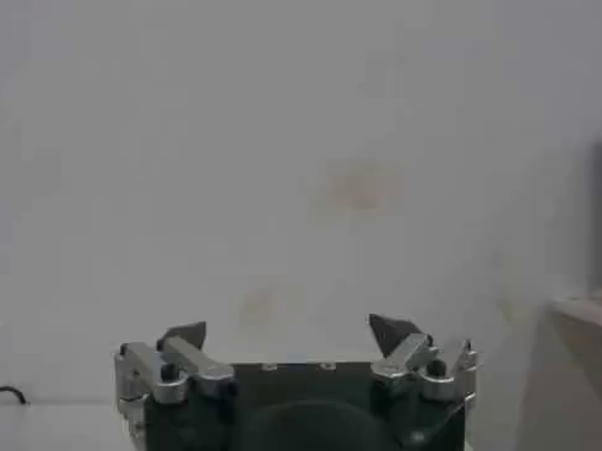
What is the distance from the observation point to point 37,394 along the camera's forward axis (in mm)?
577

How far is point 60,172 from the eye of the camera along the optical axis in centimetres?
57.4

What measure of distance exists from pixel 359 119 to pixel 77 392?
59.6 cm

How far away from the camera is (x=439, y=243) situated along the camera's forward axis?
2.028ft

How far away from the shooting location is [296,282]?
1.977 ft

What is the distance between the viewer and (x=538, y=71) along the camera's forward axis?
2.038 ft

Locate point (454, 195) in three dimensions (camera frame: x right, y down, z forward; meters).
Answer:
(0.228, -0.045, 0.618)

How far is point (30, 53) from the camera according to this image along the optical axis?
0.564 metres

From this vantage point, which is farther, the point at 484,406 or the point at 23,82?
the point at 484,406

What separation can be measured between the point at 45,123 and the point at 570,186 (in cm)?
79.8

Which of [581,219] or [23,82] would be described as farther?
[581,219]

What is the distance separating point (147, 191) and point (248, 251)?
0.175 metres

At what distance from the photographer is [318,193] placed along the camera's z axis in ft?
1.972

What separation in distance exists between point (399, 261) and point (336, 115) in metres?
0.237

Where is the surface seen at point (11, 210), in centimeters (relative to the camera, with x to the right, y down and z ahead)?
(-44.0, -2.4, 57.1)

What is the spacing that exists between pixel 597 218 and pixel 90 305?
784mm

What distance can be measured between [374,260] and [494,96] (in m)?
0.303

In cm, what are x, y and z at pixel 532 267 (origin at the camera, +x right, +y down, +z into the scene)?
(35.1, 6.4, 63.1)

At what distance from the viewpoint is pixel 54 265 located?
577 millimetres

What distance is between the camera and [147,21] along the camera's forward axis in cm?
57.2
